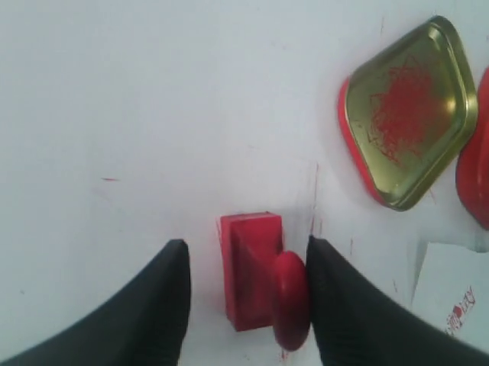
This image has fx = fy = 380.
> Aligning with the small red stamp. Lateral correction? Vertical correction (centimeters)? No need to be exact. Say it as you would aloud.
fourteen centimetres right / eleven centimetres down
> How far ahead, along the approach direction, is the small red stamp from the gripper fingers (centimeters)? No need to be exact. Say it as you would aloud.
ten centimetres
